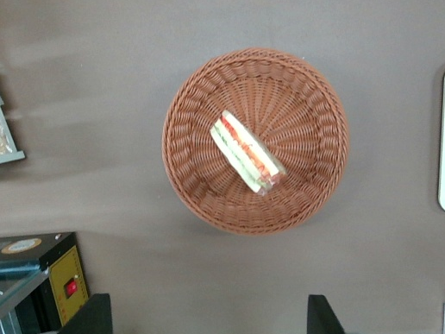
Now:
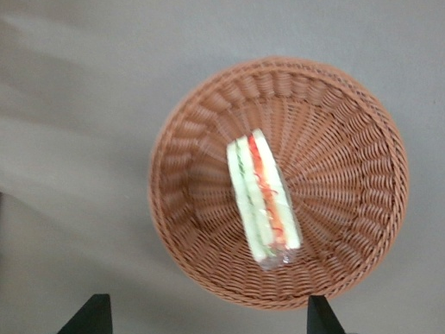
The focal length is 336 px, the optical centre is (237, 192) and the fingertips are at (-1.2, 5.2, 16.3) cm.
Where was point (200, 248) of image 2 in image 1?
[223, 208]
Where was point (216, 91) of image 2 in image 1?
[185, 97]
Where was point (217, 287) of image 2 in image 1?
[245, 228]
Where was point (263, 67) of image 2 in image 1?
[208, 68]
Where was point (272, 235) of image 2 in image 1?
[259, 172]
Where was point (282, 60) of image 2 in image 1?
[219, 59]
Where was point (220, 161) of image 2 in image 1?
[210, 143]
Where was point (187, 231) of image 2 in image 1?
[209, 201]
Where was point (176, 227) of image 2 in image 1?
[200, 200]
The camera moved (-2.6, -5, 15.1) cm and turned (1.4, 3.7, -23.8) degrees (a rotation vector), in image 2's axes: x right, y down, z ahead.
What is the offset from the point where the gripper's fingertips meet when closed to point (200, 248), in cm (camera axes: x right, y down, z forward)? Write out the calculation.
Match in image 1: (223, 208)
Lens distortion: small
With the camera's turn undone = (223, 208) rotated by (-1.4, -3.7, 23.8) degrees = (195, 205)
Parallax in y = 205 − 248 = -43 px
Pixels from centre = 205 − 192 = 13 px
Depth = (focal length × move down − pixels from centre × move ahead) ÷ parallax = (336 × (-5) − 13 × 15.1) ÷ (-43) = (-1680 − 196.3) ÷ (-43) = -1876.3 ÷ (-43) = 43.6 cm
Right of the camera = (x − centre x) × depth ÷ focal length = (200 − 237) × 43.6 ÷ 336 = -4.8 cm
Down from the camera = (y − centre y) × depth ÷ focal length = (248 − 192) × 43.6 ÷ 336 = 7.3 cm
Offset = (right, down, depth) − fingertips = (-4.8, 7.3, 43.6) − (-1.2, 5.2, 16.3) = (-3.6, 2.1, 27.3) cm
Is that point where the fingertips would close? no
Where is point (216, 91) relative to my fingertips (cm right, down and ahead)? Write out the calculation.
Match in image 1: (185, 97)
Lens distortion: small, but the point shifts too little to triangulate reliably
Depth ≈ 36.2 cm
Right of the camera = (x − centre x) × depth ÷ focal length = (216 − 237) × 36.2 ÷ 336 = -2.3 cm
Down from the camera = (y − centre y) × depth ÷ focal length = (91 − 192) × 36.2 ÷ 336 = -10.9 cm
Offset = (right, down, depth) − fingertips = (-2.3, -10.9, 36.2) − (-1.2, 5.2, 16.3) = (-1.1, -16.1, 19.9) cm
Is that point where the fingertips would close? no
